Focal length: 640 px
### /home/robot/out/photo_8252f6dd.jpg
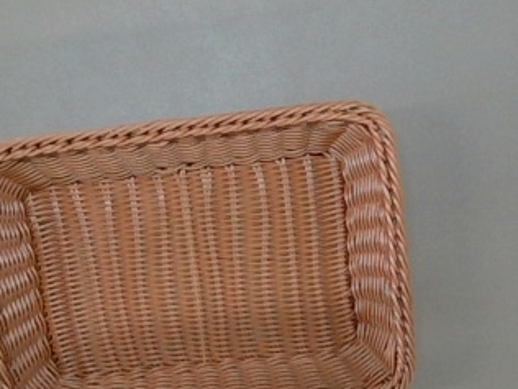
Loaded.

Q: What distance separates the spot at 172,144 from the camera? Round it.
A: 20 inches.
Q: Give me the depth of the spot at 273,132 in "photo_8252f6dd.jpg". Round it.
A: 20 inches.
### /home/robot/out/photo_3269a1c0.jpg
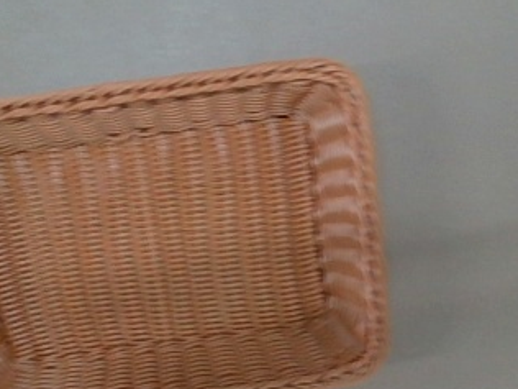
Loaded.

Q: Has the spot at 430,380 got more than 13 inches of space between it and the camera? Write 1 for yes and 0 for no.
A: 1
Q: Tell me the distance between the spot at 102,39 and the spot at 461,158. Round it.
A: 12 inches.
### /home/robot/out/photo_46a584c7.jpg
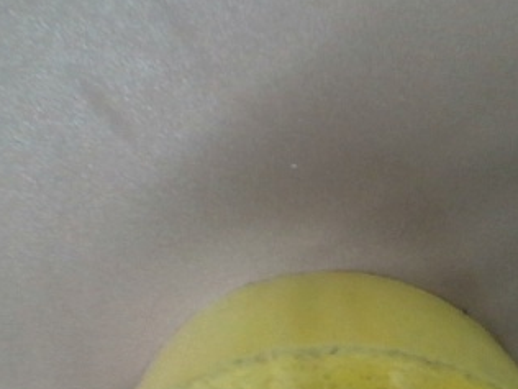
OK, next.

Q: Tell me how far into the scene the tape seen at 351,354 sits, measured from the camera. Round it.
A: 4 inches.
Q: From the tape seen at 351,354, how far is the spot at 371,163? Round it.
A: 2 inches.
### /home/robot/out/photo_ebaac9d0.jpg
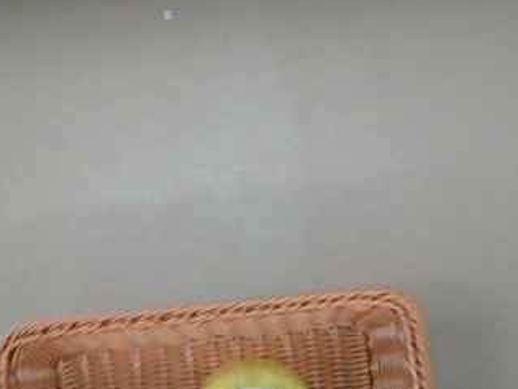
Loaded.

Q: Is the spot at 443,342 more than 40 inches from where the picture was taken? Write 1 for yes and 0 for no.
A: 0
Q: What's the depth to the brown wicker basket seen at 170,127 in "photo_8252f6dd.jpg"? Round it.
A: 19 inches.
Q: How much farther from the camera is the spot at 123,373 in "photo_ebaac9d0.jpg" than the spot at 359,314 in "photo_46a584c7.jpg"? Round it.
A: 16 inches.
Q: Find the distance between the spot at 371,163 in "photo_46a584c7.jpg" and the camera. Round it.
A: 6 inches.
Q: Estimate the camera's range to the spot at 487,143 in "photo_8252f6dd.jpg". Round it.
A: 22 inches.
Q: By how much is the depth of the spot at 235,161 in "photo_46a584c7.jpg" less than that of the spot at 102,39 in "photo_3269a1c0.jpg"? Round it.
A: 14 inches.
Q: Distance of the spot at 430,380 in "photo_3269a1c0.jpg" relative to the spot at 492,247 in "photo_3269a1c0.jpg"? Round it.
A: 5 inches.
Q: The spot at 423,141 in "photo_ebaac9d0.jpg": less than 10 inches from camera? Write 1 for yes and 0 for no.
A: 0
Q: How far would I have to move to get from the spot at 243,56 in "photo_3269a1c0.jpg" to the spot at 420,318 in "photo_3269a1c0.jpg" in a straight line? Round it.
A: 10 inches.
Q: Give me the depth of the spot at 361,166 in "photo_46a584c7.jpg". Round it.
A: 6 inches.
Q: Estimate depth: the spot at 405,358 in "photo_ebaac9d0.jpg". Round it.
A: 20 inches.
